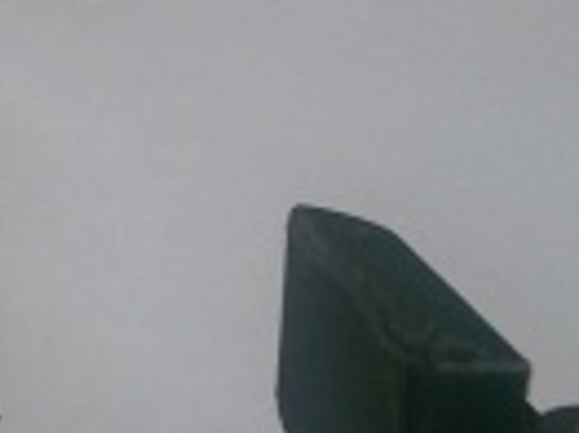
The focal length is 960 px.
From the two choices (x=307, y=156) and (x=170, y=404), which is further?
(x=307, y=156)

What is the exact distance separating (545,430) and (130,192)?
24.9 centimetres

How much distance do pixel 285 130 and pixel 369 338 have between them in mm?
266

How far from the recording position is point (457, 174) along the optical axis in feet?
1.111

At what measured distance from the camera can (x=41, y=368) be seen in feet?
0.854

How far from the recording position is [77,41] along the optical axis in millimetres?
365

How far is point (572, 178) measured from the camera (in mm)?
344

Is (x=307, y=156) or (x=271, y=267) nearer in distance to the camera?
(x=271, y=267)

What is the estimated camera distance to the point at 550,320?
11.78 inches

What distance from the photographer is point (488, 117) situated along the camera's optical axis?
361mm

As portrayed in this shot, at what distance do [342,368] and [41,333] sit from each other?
0.655ft

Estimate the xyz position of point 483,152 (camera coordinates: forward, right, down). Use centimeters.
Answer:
(34.8, 6.2, -2.2)

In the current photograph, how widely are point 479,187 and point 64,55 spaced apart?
155 millimetres

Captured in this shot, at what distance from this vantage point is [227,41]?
37.5 centimetres

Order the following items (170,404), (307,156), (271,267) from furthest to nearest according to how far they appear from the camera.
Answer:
(307,156) → (271,267) → (170,404)

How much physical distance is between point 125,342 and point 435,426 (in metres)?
0.205

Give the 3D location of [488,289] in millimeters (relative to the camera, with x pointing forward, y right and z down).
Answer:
(305, 56, 22)

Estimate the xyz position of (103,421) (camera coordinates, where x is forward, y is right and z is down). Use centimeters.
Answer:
(25.2, -4.9, 5.5)

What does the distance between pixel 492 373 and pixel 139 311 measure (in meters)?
0.213

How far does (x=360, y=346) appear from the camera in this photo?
82 millimetres

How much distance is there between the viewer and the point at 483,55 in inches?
15.25

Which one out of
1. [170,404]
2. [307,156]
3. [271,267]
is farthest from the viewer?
[307,156]
